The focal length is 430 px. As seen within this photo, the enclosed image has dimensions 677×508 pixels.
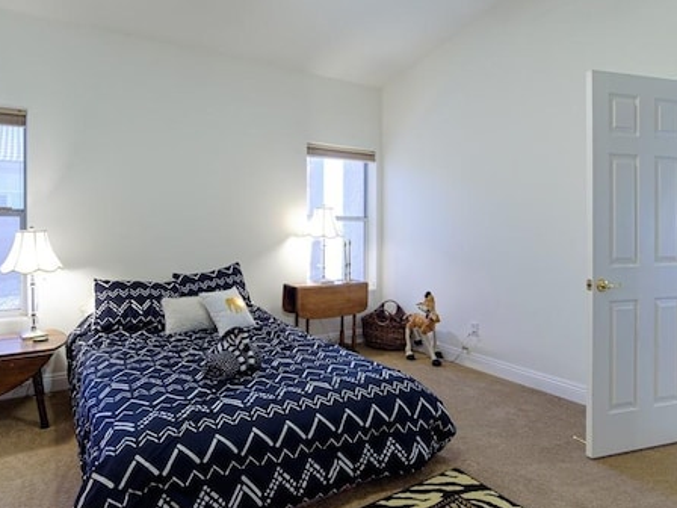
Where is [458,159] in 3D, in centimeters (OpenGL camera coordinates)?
(107, 87, -405)

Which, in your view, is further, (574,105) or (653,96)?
(574,105)

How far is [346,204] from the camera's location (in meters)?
4.79

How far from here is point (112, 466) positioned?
147 cm

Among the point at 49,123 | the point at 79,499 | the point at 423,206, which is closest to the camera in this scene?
the point at 79,499

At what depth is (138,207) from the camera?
3338 millimetres

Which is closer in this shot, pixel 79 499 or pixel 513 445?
pixel 79 499

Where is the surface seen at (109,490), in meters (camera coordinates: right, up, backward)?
(-0.79, -0.81, -1.45)

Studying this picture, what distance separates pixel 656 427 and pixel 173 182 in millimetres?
3643

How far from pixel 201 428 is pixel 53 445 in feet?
4.44

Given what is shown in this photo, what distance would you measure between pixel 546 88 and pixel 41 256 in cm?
382

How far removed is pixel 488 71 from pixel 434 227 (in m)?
1.45

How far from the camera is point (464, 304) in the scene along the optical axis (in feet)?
13.4

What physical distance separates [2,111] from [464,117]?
12.1ft

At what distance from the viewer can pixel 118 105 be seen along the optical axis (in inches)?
126

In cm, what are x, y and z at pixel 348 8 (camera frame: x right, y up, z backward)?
(7, 195, -336)

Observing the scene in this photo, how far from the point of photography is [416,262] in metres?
4.53

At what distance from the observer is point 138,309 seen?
289 cm

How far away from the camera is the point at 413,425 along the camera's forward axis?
86.8 inches

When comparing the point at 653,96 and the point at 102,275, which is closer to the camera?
the point at 653,96

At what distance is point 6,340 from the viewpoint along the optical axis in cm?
261

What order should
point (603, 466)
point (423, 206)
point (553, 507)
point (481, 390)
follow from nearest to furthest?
1. point (553, 507)
2. point (603, 466)
3. point (481, 390)
4. point (423, 206)

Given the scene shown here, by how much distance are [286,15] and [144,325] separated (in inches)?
102
